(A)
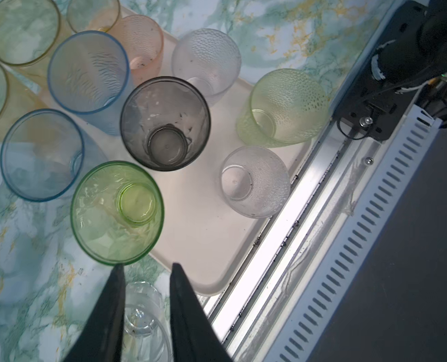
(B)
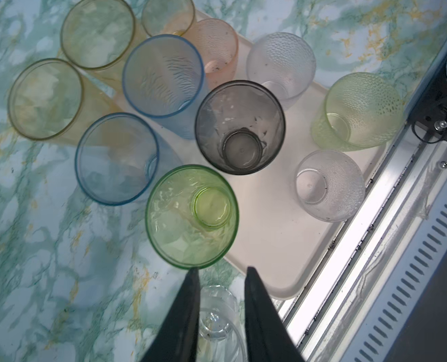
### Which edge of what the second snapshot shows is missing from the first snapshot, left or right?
Left.

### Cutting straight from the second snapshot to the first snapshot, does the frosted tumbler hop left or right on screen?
Left.

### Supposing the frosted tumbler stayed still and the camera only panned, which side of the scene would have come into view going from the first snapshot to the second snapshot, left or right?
Left.

